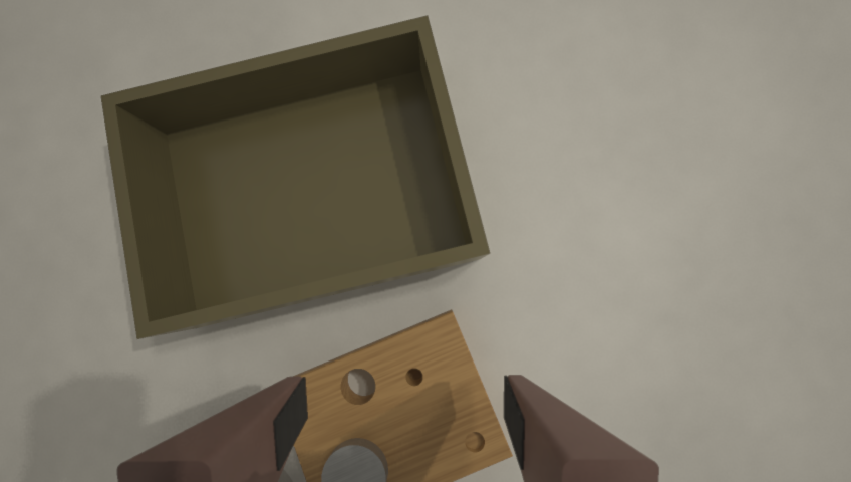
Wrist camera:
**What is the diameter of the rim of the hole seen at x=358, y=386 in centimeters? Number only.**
1.6

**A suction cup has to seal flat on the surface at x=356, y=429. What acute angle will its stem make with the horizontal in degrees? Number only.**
90

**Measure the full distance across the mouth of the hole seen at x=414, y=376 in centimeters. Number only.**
0.8

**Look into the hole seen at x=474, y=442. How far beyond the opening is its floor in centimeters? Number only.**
0.4

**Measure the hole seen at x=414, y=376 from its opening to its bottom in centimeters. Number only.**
1.2

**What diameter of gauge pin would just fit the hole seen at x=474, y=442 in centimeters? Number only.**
0.9

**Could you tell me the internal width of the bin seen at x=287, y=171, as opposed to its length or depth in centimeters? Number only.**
9.5

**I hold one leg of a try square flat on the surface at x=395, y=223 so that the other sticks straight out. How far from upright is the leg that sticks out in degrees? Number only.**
0

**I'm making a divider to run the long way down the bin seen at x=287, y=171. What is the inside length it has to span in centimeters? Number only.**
13.5

